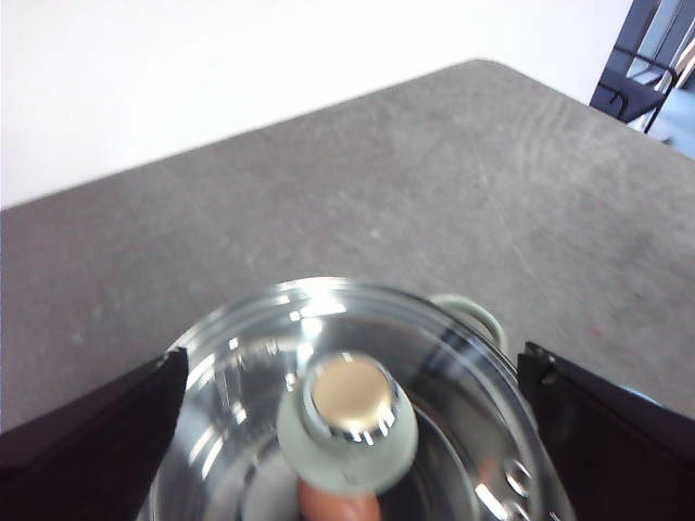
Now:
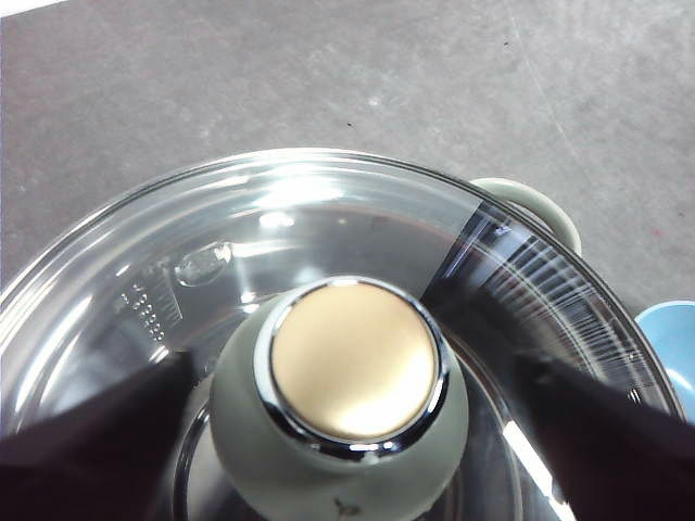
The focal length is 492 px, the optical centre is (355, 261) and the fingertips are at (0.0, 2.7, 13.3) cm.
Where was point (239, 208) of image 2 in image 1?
[286, 319]
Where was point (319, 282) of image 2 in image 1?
[337, 358]
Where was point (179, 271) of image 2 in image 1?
[244, 362]
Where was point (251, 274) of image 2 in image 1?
[291, 361]
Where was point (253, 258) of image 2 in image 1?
[292, 352]
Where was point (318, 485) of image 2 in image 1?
[338, 462]
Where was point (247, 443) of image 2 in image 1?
[300, 447]
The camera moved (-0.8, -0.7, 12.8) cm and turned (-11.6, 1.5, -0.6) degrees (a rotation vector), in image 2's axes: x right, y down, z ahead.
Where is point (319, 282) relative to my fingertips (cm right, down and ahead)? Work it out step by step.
Same point in image 1: (337, 358)
Lens distortion: small, but the point shifts too little to triangulate reliably
Estimated depth ≈ 12.7 cm
Right of the camera = (x − centre x) × depth ÷ focal length = (319 − 355) × 12.7 ÷ 492 = -0.9 cm
Down from the camera = (y − centre y) × depth ÷ focal length = (282 − 261) × 12.7 ÷ 492 = 0.5 cm
Offset = (right, down, depth) − fingertips = (-0.9, 0.5, 12.7) − (0.0, 2.7, 13.3) = (-0.9, -2.2, -0.6) cm
Is that point where the fingertips would close? no
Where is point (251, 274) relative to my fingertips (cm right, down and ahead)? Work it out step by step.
Same point in image 1: (291, 361)
Lens distortion: small
Without the rotation = (291, 361) rotated by (11.6, -1.5, 0.6) degrees = (279, 259)
Parallax in x = 279 − 251 = 28 px
Pixels from centre = 279 − 355 = -76 px
Depth = (focal length × move right − pixels from centre × move ahead) ÷ parallax = (492 × (-0.8) − (-76) × 12.8) ÷ 28 = (-393.6 − (-972.8)) ÷ 28 = 579.2 ÷ 28 = 20.7 cm
Right of the camera = (x − centre x) × depth ÷ focal length = (251 − 355) × 20.7 ÷ 492 = -4.4 cm
Down from the camera = (y − centre y) × depth ÷ focal length = (274 − 261) × 20.7 ÷ 492 = 0.5 cm
Offset = (right, down, depth) − fingertips = (-4.4, 0.5, 20.7) − (0.0, 2.7, 13.3) = (-4.4, -2.2, 7.4) cm
Is that point where the fingertips would close? no
